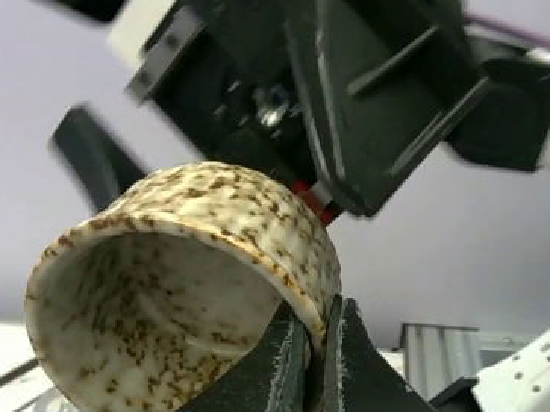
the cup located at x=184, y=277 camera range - 6.7 inches.
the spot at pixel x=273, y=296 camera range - 6.6 inches.
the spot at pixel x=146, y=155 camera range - 28.6 inches.
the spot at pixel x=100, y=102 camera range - 27.9 inches.
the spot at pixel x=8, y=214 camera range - 31.2 inches.
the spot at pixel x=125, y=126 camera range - 28.1 inches.
